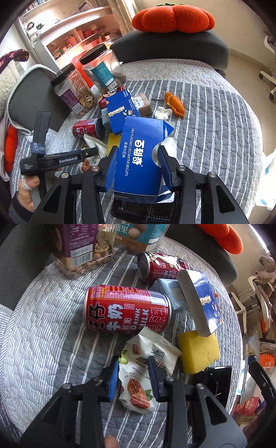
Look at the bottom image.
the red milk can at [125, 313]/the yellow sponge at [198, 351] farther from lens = yellow sponge
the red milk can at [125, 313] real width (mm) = 46
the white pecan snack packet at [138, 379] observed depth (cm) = 10.5
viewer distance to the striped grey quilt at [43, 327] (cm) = 10.3
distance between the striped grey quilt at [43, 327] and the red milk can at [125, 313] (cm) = 11.4
